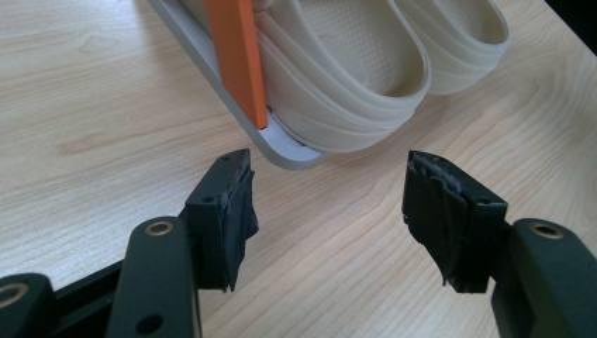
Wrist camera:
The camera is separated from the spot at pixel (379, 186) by 20.3 centimetres.
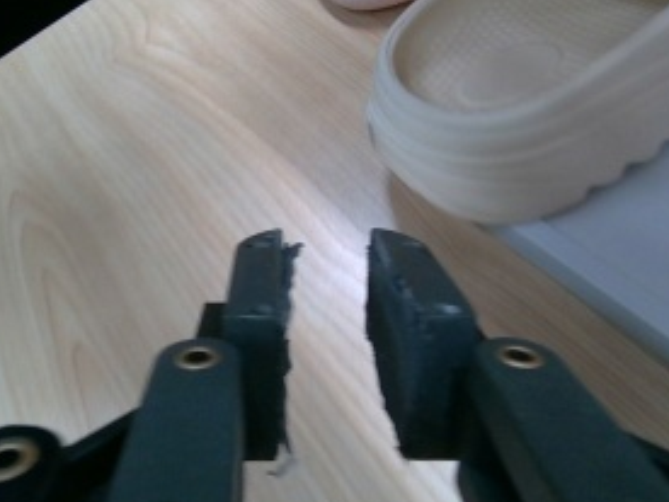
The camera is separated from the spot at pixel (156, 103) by 29.2 centimetres.
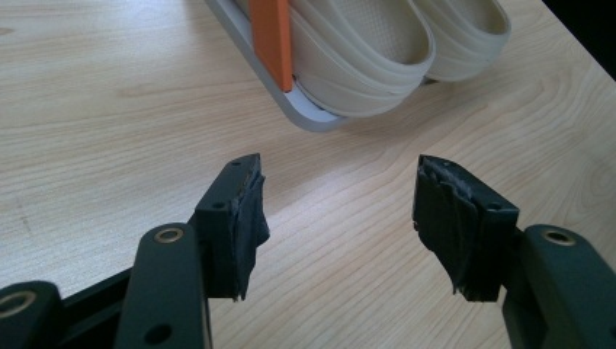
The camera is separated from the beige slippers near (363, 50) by 17.6 centimetres.
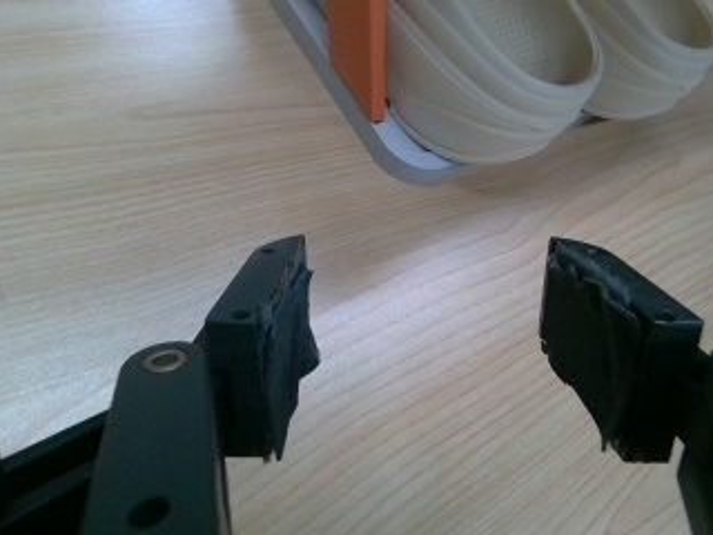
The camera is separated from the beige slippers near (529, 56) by 22.0 centimetres.
